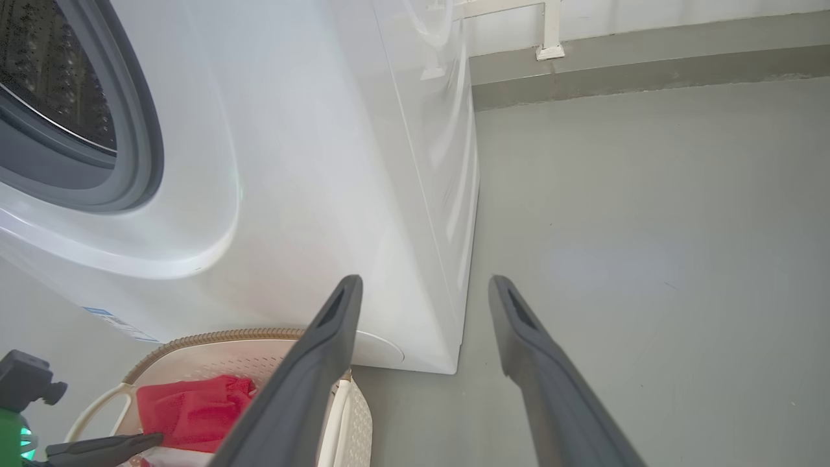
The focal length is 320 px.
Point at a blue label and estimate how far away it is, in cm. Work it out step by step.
Pixel: (106, 316)
Edges: (90, 307), (150, 342)
Size in the image = √((150 - 90)² + (342 - 307)²) = 69 px
Actual size ≈ 10.1 cm
Distance from the camera = focal length · actual size / size in the image = 320 · 10.1 / 69 = 46.8 cm
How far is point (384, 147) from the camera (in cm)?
16.9
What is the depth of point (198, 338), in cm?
36.0
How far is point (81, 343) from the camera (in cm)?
59.0
